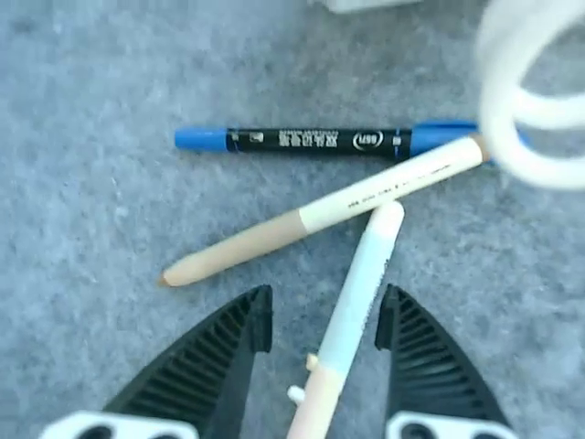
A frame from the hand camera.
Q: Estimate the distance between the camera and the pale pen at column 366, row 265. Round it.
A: 14cm
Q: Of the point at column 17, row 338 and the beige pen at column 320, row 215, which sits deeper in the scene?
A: the point at column 17, row 338
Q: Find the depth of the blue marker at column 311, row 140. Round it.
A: 16cm
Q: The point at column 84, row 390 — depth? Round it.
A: 17cm
